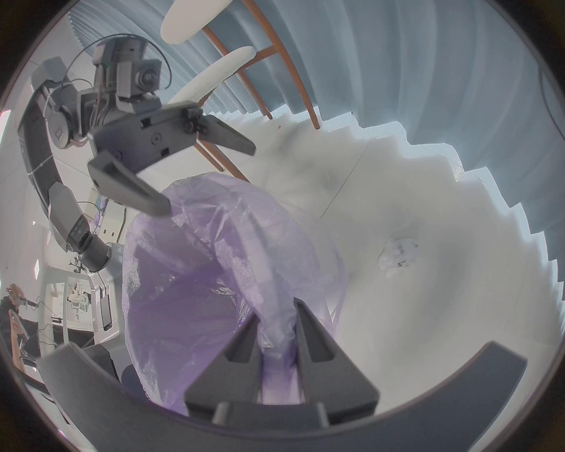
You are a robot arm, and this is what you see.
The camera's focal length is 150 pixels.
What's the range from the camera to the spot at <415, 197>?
0.387m
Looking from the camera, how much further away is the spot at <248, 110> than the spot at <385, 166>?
0.403m
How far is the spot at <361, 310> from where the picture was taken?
0.373m
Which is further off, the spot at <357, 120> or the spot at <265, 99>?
The spot at <265, 99>
